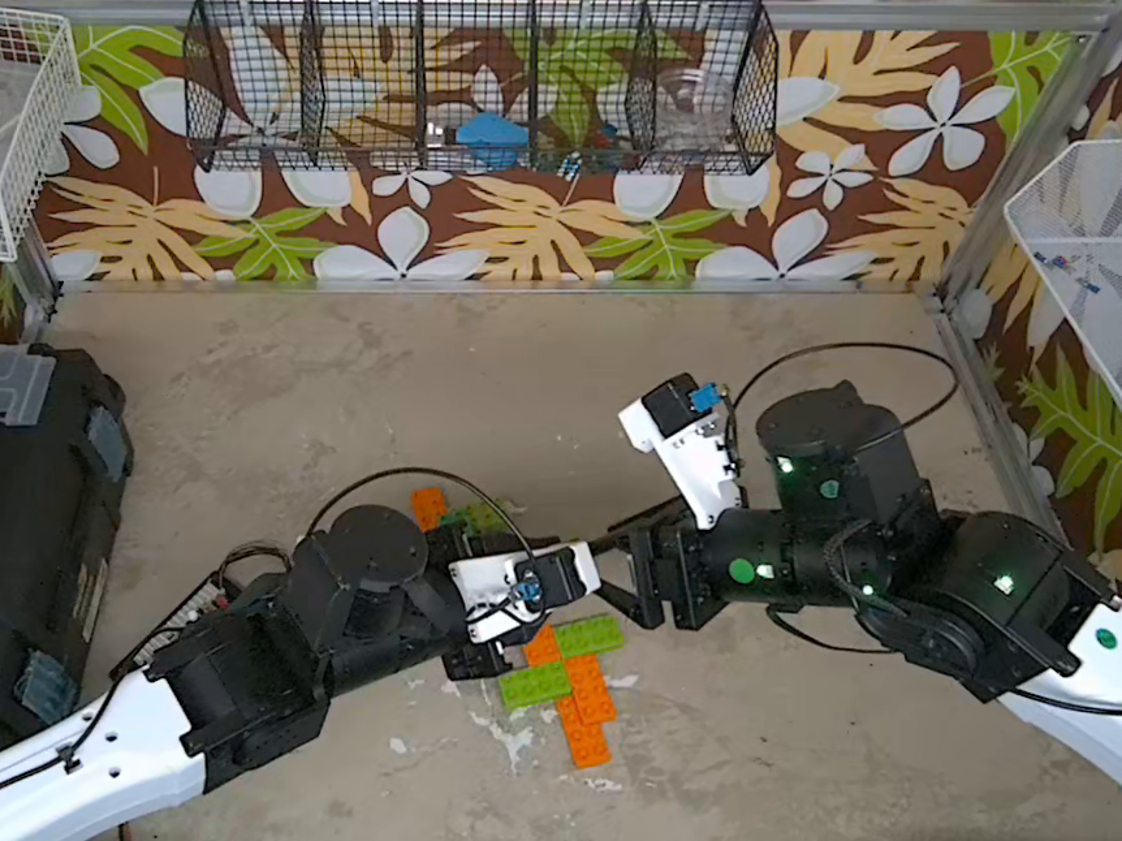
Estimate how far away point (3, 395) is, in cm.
89.5
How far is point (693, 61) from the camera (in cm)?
99.8
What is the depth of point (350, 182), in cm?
115.7
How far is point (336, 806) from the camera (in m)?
0.84
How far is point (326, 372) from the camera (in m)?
1.15
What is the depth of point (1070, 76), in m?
1.01
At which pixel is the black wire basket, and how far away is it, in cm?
(616, 67), 98.8 cm
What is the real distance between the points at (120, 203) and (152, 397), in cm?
24.8
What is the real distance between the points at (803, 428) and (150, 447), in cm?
78.1
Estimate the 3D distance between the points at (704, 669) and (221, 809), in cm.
46.2
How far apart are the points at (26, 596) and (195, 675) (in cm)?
33.4
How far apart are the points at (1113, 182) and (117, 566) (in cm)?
109.7
